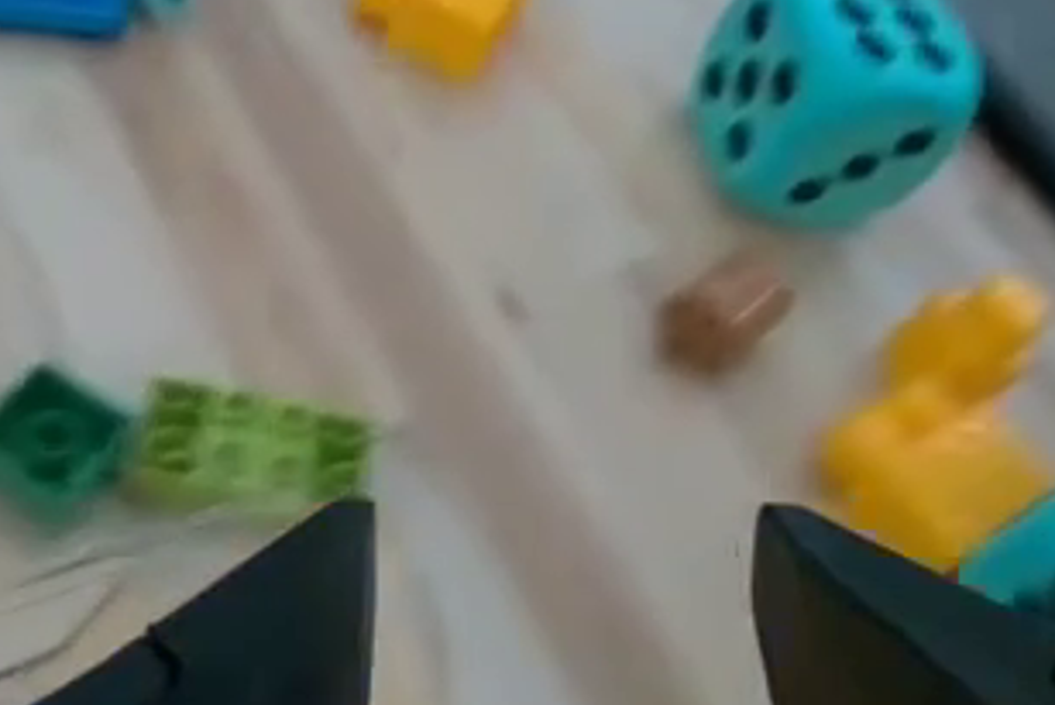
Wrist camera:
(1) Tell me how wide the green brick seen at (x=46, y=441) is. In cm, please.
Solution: 4cm
